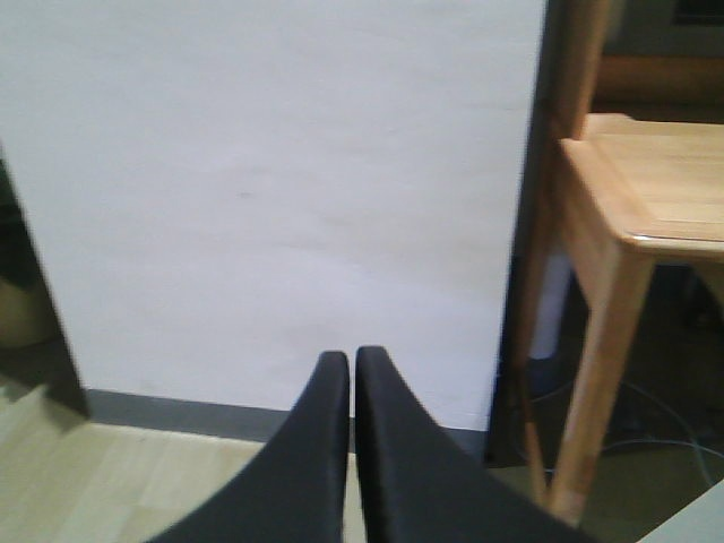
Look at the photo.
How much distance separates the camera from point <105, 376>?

The camera is separated from point <105, 376> by 123.5 centimeters.

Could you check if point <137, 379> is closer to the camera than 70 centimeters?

Nope

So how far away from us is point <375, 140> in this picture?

Measured from the camera, point <375, 140> is 87.5 centimeters away.

